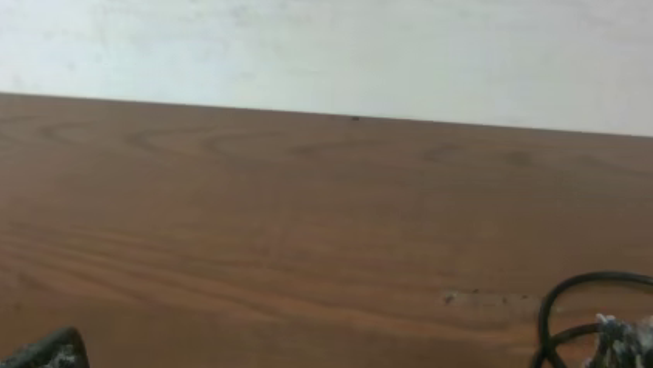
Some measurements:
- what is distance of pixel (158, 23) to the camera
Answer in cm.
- 60.5 centimetres
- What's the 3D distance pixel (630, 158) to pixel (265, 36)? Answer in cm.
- 42.1 centimetres
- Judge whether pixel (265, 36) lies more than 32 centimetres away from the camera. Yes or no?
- yes
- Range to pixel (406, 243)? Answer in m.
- 0.398 metres
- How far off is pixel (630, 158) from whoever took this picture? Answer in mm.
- 521 millimetres
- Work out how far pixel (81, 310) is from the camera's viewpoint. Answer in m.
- 0.336 metres
